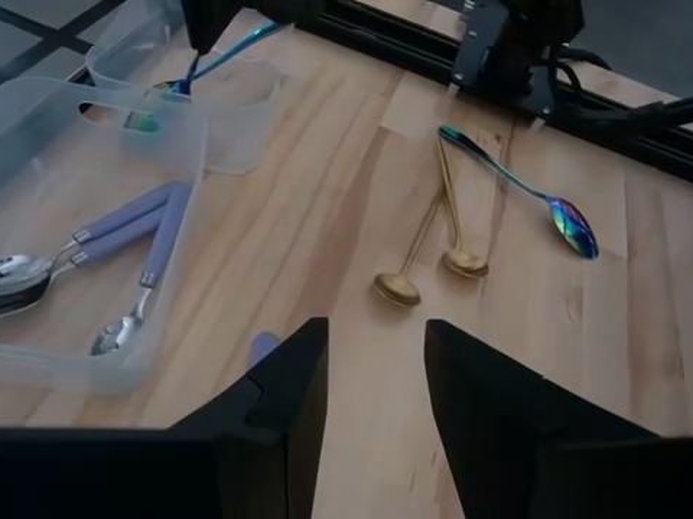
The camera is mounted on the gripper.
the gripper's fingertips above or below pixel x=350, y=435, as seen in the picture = above
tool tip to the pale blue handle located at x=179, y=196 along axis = 27 centimeters
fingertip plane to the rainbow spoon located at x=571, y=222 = 34 centimeters
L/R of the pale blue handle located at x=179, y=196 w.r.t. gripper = left
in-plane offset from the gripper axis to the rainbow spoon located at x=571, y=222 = 21 centimeters to the right; 6 centimeters down
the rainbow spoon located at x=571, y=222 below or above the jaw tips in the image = above
